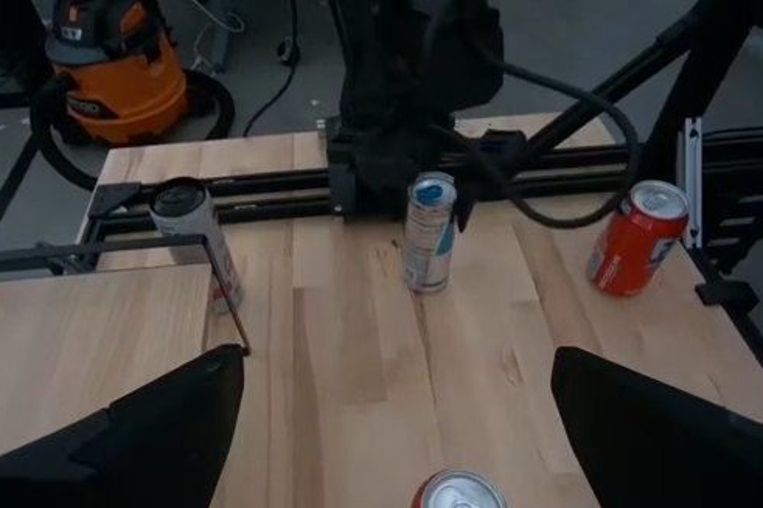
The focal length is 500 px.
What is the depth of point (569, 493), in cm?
43.8
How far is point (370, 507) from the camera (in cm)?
43.8
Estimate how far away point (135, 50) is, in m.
1.94
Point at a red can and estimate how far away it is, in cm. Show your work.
Pixel: (645, 227)
Edges: (602, 289), (674, 186)
Size in pixels = √((674 - 602)² + (289 - 186)²) = 126 px
True size ≈ 12.7 cm
Distance from the camera = focal length · true size / size in pixels = 500 · 12.7 / 126 = 50.4 cm
